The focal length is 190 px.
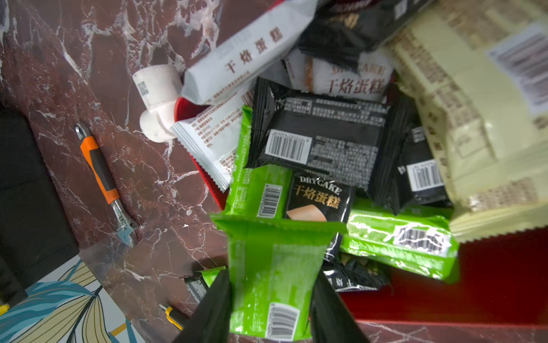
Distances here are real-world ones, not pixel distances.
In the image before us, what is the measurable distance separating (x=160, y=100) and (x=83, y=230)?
0.465 m

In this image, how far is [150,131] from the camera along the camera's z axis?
18.6 centimetres

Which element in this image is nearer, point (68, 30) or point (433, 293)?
point (433, 293)

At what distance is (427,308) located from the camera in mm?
120

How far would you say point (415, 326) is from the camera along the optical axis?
0.627ft

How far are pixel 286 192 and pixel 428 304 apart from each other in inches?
4.37

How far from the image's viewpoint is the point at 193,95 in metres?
0.089

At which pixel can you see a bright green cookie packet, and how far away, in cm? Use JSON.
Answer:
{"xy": [267, 246], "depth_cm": 7.6}

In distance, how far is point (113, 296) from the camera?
1.700ft

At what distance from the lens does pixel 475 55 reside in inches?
2.76

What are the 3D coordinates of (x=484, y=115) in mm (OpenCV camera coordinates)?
(75, -17, 67)

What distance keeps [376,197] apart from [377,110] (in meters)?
0.043

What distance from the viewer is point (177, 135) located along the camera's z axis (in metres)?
0.135

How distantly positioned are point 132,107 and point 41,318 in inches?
24.29

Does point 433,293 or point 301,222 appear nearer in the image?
point 301,222

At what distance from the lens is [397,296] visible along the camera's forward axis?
134mm

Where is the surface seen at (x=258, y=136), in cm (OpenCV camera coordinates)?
(-0.7, -1.9, 12.5)

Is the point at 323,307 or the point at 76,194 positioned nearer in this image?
the point at 323,307
